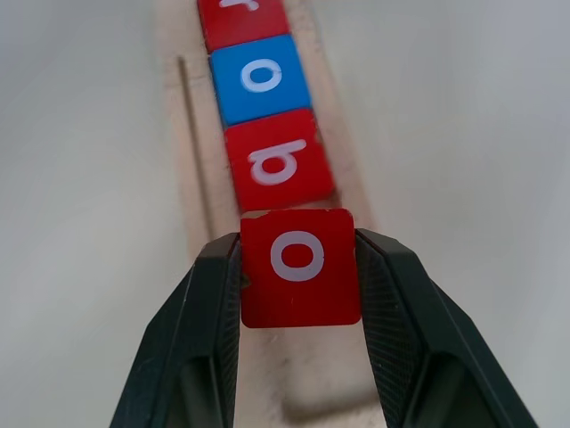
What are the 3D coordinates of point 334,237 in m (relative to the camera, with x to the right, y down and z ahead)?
(0.015, 0.006, 0.096)

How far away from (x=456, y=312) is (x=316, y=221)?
4.3 cm

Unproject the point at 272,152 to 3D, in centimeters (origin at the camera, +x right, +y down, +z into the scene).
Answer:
(-0.3, -2.2, 12.5)

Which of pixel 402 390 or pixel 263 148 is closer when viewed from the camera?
pixel 402 390

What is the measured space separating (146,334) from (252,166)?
7.4 centimetres

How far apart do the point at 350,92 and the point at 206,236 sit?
0.259 ft

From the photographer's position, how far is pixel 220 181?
13.2cm

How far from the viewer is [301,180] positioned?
12.2cm

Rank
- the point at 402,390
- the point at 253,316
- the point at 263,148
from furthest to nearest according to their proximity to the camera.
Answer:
the point at 263,148
the point at 253,316
the point at 402,390

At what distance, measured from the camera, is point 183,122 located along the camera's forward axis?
14.0 centimetres

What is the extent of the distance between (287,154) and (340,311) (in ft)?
0.188

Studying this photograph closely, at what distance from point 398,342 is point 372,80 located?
0.352 ft

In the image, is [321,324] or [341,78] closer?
[321,324]

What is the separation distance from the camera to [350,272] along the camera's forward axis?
0.311ft

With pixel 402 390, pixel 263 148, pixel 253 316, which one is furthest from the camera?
pixel 263 148

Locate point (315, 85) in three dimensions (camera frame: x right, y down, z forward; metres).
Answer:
(0.014, -0.051, 0.138)

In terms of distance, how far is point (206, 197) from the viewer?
13.2 cm

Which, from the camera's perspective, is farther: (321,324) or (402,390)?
(321,324)

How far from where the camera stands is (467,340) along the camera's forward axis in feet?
0.198

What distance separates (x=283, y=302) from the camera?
0.309 feet

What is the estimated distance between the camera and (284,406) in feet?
0.359

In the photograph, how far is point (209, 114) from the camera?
0.139 meters

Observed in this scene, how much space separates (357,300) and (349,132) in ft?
0.219
